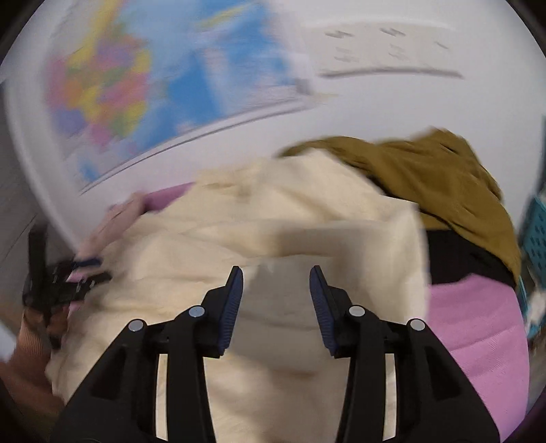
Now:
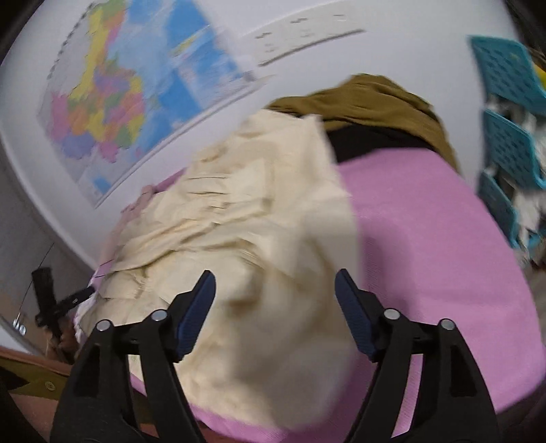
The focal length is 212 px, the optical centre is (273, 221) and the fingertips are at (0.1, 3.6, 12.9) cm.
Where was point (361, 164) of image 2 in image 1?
[449, 288]
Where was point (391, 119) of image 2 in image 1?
[494, 239]
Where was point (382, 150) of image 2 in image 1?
[474, 276]
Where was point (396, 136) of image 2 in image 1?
[491, 264]
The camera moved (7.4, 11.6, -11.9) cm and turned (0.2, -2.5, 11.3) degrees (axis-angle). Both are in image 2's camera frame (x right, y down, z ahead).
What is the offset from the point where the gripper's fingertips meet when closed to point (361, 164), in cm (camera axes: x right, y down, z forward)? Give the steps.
In image 1: (449, 288)
Lens distortion: too large to triangulate
Depth by eye ≈ 25.8 cm
Right of the camera ≈ 11.7 cm
Down from the camera ≈ -7.7 cm
Offset = (right, down, depth) - fingertips = (11.7, -7.7, 25.8) - (0.1, 3.6, 12.9) = (11.6, -11.3, 12.9) cm
Between the fingers? no
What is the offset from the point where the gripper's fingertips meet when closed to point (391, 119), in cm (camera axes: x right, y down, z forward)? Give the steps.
In image 1: (494, 239)
Lens distortion: too large to triangulate
Depth by eye ≈ 23.5 cm
Right of the camera ≈ 16.4 cm
Down from the camera ≈ -14.2 cm
Offset = (right, down, depth) - fingertips = (16.4, -14.2, 23.5) - (0.1, 3.6, 12.9) = (16.3, -17.8, 10.6) cm
Between the fingers? no
